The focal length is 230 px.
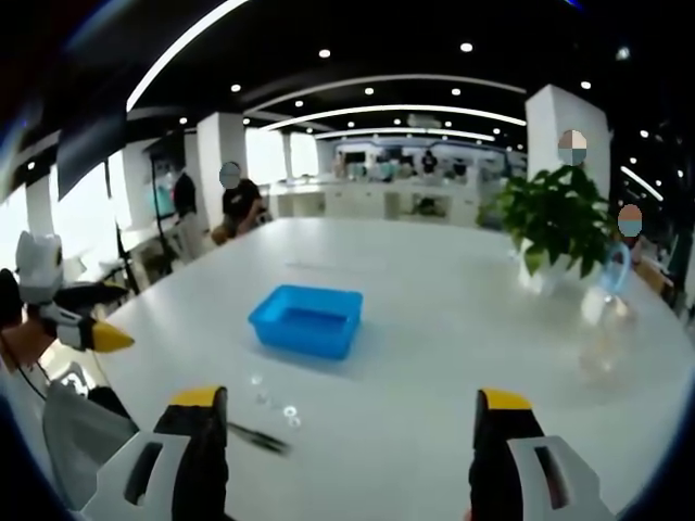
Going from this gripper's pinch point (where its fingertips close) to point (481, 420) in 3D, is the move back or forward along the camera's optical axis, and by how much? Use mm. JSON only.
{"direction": "back", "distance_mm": 55}

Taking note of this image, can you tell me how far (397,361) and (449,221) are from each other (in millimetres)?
2493

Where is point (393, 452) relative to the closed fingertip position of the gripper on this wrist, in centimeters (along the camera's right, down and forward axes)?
(4.4, 13.3, 7.4)

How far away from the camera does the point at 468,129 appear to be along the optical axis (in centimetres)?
393.6

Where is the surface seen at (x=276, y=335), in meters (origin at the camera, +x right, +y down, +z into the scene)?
(-0.119, 0.094, 0.350)

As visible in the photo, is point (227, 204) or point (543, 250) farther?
point (227, 204)

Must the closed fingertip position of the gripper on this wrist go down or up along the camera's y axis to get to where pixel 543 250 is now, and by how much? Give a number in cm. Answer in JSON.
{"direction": "up", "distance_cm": 11.9}

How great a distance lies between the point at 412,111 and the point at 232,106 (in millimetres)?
3615

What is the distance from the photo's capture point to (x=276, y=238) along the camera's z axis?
92.0 cm

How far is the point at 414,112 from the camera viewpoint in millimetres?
3944

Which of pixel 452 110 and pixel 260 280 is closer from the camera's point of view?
pixel 260 280

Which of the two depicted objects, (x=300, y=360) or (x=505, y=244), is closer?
(x=300, y=360)

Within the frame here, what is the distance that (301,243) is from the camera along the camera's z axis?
839mm

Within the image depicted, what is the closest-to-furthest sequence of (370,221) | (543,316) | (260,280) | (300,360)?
(300,360), (543,316), (260,280), (370,221)

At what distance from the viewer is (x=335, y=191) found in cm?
266.1

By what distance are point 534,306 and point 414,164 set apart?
5101 mm

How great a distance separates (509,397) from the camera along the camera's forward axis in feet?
0.252

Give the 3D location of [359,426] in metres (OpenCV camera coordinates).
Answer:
(0.012, 0.178, 0.234)

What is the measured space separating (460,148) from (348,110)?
2672 millimetres

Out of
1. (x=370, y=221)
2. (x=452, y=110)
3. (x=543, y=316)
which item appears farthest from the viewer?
(x=452, y=110)

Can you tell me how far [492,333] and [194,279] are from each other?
0.804 metres

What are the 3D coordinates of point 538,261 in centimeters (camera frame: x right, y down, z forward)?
(40.1, -3.5, 37.0)

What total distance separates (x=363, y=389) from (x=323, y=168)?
5.708 m

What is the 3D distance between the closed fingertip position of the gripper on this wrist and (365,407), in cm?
17.0

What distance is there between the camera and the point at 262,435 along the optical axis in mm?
217

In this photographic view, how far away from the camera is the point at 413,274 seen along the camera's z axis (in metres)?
0.579

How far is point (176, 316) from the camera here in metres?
0.438
